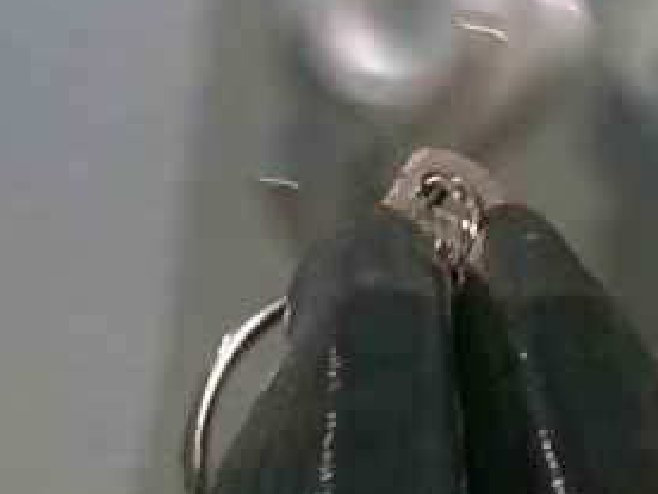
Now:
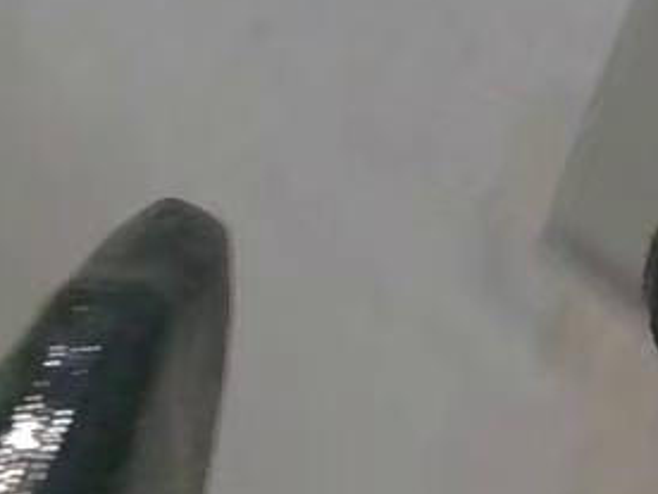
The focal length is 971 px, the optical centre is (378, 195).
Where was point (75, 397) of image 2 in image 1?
on the gripper
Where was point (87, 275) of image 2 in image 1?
on the gripper
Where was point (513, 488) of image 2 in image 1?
out of view
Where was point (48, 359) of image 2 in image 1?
on the gripper
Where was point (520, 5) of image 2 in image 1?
out of view
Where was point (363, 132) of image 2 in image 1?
out of view
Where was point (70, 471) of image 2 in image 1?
on the gripper
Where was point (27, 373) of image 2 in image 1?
on the gripper
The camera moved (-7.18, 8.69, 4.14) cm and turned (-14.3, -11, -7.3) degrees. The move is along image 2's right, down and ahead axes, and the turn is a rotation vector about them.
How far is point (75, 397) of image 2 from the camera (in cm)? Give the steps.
In image 1: it moves with the camera, so can't triangulate
Depth ~ 6.5 cm
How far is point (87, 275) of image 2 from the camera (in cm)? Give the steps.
In image 1: it moves with the camera, so can't triangulate
Depth ~ 8.1 cm
